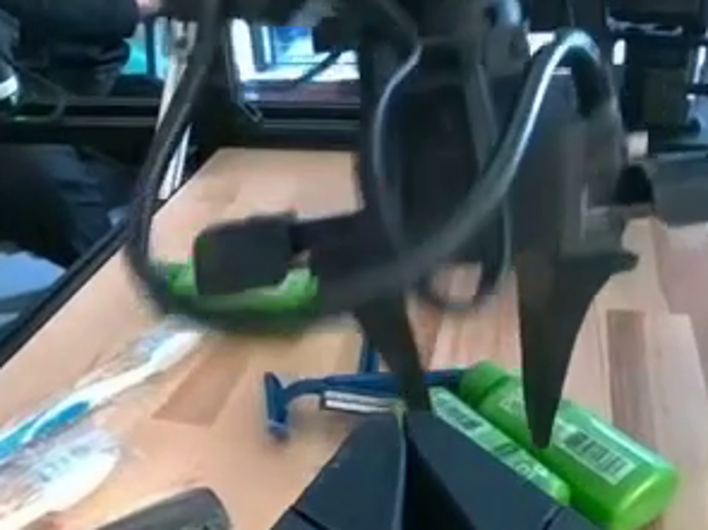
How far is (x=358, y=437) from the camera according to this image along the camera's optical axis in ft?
0.308

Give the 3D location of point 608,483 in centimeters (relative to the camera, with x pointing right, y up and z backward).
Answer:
(9.4, -8.1, -28.6)

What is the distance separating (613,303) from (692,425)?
10.4 cm

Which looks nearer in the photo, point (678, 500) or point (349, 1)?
point (349, 1)

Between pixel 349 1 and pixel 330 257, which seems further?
pixel 330 257

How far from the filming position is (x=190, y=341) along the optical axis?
41.5 cm

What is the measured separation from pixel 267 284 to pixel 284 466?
0.117 meters

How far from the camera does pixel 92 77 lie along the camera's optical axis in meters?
1.514

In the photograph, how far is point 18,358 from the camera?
1.358ft

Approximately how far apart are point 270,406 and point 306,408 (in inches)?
0.71

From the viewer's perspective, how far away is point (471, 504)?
74 millimetres

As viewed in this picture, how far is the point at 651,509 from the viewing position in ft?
0.946

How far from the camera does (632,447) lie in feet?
0.979

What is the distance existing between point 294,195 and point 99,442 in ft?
0.911

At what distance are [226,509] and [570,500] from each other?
0.137 metres

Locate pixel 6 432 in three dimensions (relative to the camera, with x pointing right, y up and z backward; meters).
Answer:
(-0.160, -0.077, -0.349)

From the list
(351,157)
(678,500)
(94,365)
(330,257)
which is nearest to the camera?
(330,257)

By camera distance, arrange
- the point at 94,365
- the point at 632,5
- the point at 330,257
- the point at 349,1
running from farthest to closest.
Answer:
the point at 632,5 > the point at 94,365 > the point at 330,257 > the point at 349,1

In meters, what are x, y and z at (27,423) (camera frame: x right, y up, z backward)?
(-0.153, -0.074, -0.356)

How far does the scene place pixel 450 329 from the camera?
0.422 meters

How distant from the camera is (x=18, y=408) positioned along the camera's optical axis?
0.376 m

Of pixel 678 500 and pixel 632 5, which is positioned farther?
pixel 632 5

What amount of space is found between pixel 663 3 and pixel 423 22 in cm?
36.1
